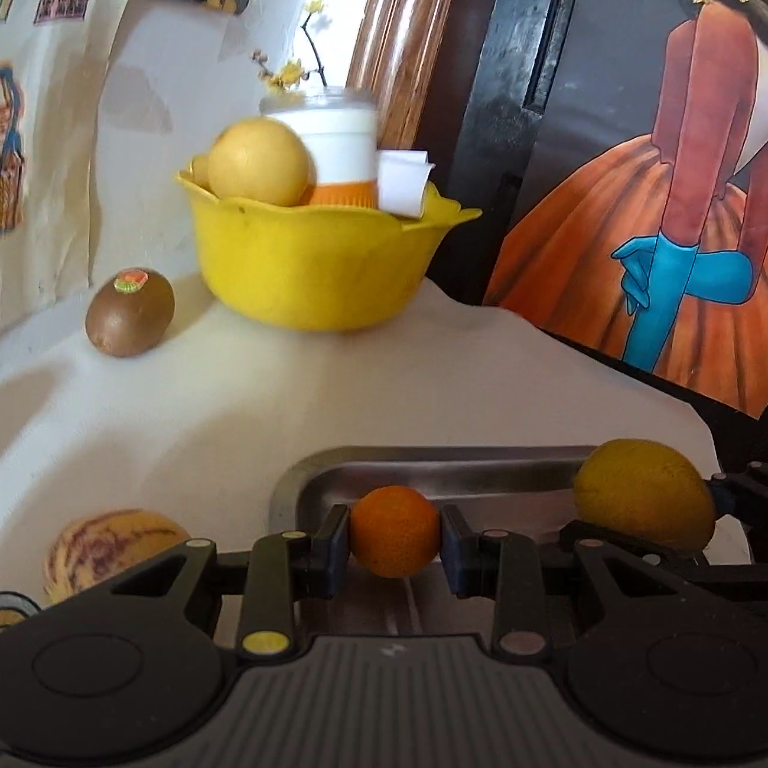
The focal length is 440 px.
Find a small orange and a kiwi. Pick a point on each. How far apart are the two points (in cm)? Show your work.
Small orange: pixel (394, 526), depth: about 13.7 cm
Kiwi: pixel (129, 315), depth: about 21.1 cm
Difference across the image: about 17.5 cm
Depth difference = 21.1 - 13.7 = 7.4 cm
Distance = sqrt(difference across the image^2 + depth difference^2) = sqrt(17.5^2 + 7.4^2) = 19.0 cm
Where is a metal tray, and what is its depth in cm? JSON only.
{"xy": [516, 489], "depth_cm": 21.2}
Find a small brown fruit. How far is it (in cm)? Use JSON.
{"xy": [93, 550], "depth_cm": 9.1}
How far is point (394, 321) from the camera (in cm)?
33.8
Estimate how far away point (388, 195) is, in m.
0.301
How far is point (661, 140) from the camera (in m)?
0.433
